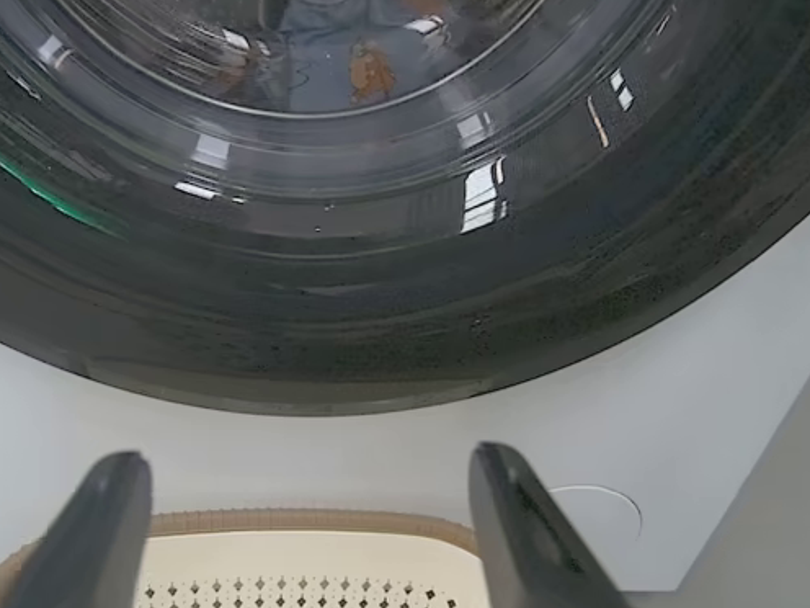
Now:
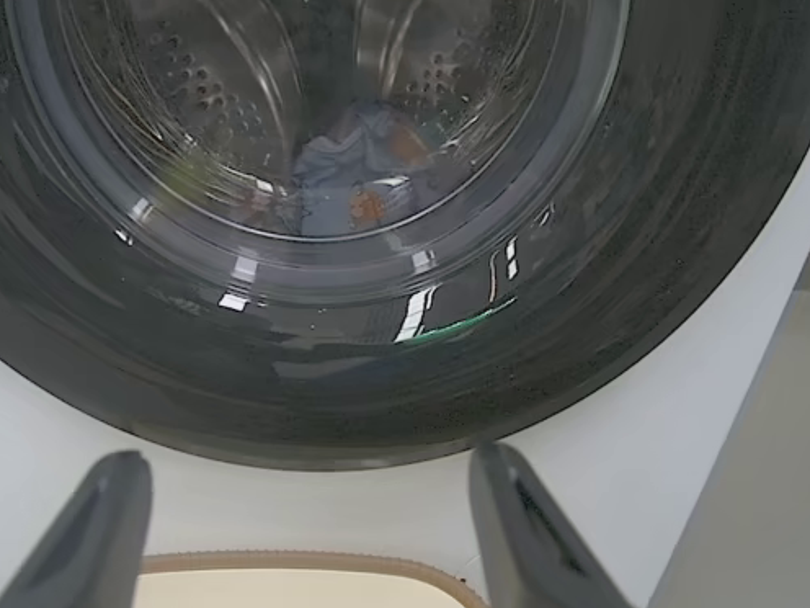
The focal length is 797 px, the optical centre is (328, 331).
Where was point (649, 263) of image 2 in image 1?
[762, 142]
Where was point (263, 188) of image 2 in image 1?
[237, 45]
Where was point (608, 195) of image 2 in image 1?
[713, 46]
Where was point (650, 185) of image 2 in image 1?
[775, 30]
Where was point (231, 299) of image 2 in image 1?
[194, 191]
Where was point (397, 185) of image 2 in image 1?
[410, 44]
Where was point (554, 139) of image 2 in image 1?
out of view
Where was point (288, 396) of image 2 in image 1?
[279, 326]
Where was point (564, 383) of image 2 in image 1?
[636, 302]
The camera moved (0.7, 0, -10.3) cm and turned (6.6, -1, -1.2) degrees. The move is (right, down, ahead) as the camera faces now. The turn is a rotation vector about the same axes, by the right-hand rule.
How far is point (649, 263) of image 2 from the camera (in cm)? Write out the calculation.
Same point in image 1: (762, 142)
Lens distortion: small
With the camera's turn undone = (762, 142) rotated by (-6.6, 1, 1.2) degrees = (774, 245)
Parallax in x = 774 - 649 = 125 px
Pixels from centre = 774 - 328 = 446 px
Depth = (focal length * move right - pixels from centre * move ahead) / parallax = (797 * 0.7 - 446 * (-10.3)) / 125 = (557.9 - (-4593.8)) / 125 = 5151.7 / 125 = 41.2 cm
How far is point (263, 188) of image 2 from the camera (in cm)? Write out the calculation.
Same point in image 1: (237, 45)
Lens distortion: small
With the camera's turn undone = (237, 45) rotated by (-6.6, 1, 1.2) degrees = (259, 144)
Parallax in y = 144 - 188 = -44 px
Pixels from centre = 144 - 331 = -187 px
Depth = (focal length * move down - pixels from centre * move ahead) / parallax = (797 * 0 - (-187) * (-10.3)) / (-44) = (0 - 1926.1) / (-44) = -1926.1 / (-44) = 43.8 cm
